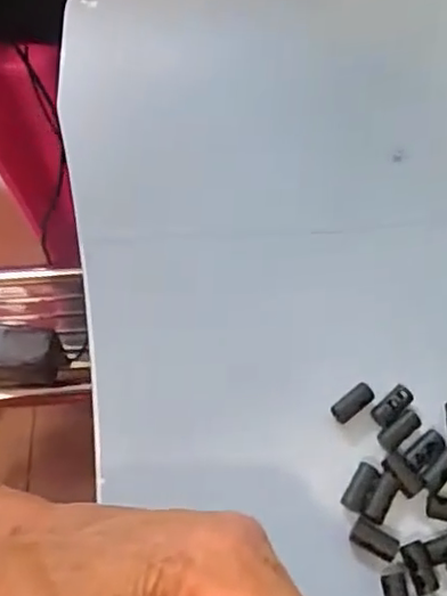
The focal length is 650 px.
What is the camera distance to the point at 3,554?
205 mm

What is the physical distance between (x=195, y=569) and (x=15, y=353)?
63.4 cm

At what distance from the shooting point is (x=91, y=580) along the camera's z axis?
190 millimetres

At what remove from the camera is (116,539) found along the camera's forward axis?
197mm

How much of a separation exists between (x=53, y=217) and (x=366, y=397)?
2.220ft

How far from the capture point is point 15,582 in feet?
0.646

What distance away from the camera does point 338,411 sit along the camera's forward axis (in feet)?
0.880

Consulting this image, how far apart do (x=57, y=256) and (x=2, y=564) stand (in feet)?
2.457

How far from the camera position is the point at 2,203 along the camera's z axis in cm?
124.5

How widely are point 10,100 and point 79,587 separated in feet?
2.144

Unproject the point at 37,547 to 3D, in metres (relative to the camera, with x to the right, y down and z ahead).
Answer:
(-0.054, 0.073, 0.202)

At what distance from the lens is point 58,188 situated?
0.825 m

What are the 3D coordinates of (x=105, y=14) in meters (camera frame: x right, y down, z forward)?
(-0.068, -0.166, 0.380)

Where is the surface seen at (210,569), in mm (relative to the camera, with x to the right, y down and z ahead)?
(-3, 76, 187)

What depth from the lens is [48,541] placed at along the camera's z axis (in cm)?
20.2

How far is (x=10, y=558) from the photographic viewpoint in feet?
0.665

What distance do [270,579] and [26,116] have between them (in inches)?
26.04
